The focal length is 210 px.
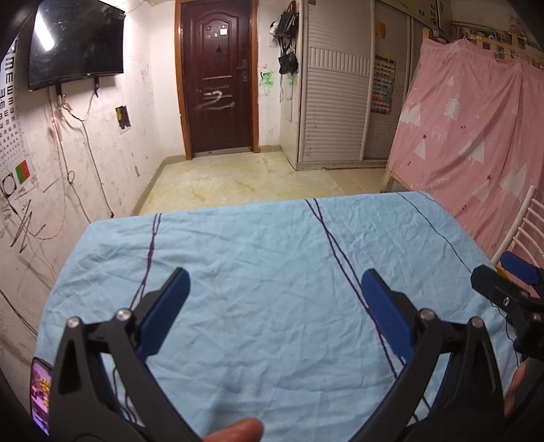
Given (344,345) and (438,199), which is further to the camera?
(438,199)

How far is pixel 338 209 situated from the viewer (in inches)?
10.54

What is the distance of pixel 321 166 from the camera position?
6.902ft

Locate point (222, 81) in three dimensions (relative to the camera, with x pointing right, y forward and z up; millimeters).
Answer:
(-582, 1936, 1481)

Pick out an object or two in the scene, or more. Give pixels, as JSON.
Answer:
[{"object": "lit phone", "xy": [40, 394]}]

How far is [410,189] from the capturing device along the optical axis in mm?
1390

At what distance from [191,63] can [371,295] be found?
252.9cm

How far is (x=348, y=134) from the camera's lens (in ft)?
6.387

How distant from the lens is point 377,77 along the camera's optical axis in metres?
1.634

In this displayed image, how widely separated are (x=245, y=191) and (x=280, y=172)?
1.576 ft

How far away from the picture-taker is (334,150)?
2037 millimetres

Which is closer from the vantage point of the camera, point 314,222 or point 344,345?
point 344,345

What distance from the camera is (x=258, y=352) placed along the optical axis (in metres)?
0.127

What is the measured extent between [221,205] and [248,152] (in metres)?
1.144

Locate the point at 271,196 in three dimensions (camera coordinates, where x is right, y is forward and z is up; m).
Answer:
(-0.034, 1.705, 0.146)

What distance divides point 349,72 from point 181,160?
6.947ft

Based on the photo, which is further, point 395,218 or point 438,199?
point 438,199

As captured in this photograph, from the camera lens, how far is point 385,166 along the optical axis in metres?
2.255
